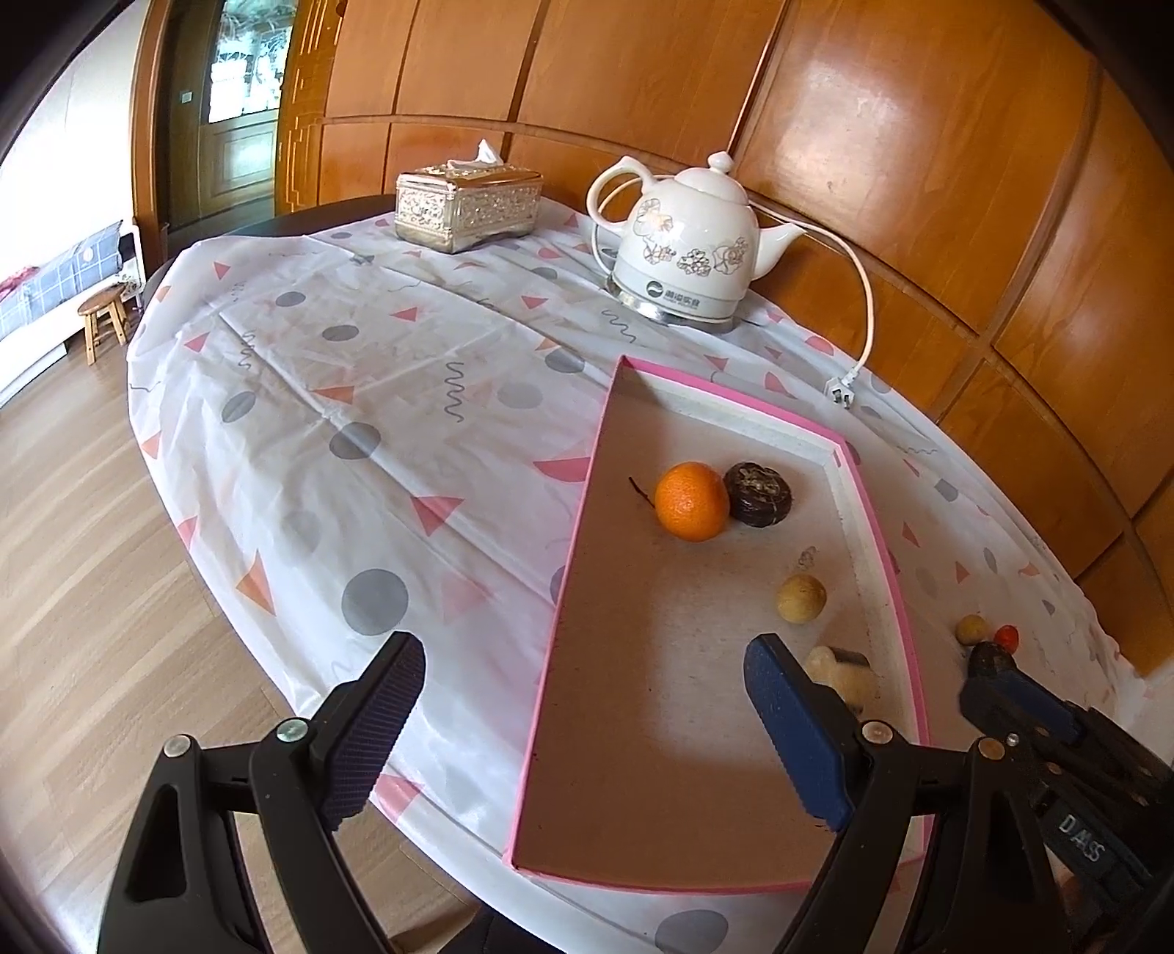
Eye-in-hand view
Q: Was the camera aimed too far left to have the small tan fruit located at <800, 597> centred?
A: yes
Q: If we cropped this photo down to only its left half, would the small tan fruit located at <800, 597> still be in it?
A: no
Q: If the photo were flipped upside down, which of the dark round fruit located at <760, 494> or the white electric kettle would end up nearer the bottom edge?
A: the white electric kettle
